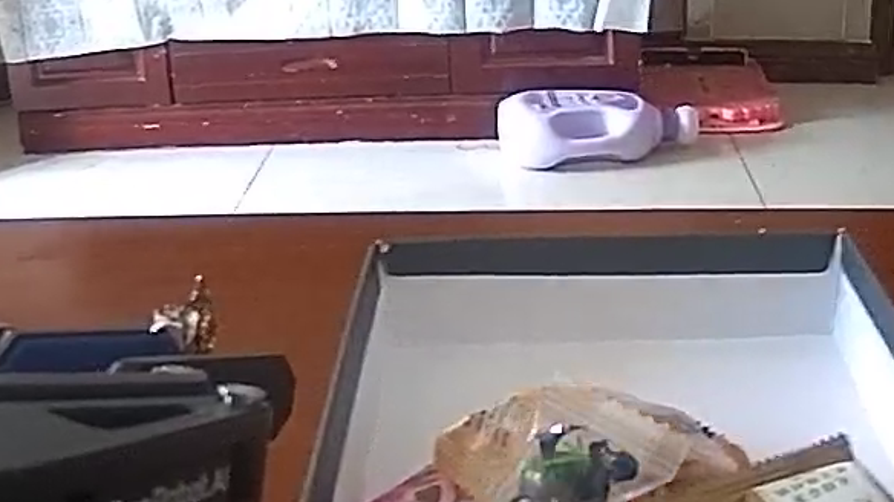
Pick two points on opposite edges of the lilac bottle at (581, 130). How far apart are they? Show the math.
Physical size ~ 34.8 cm
Edges: (498, 130), (697, 130)
Size in the image = 697 - 498 = 199 px
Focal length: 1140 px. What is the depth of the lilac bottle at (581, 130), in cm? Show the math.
Distance = focal length * physical size / size in the image = 1140 * 34.8 / 199 = 199.4 cm
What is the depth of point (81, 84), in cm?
203.1
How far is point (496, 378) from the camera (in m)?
0.399
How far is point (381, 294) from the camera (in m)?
0.412
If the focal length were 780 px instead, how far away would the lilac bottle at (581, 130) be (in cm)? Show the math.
Distance = focal length * physical size / size in the image = 780 * 34.8 / 199 = 136.4 cm
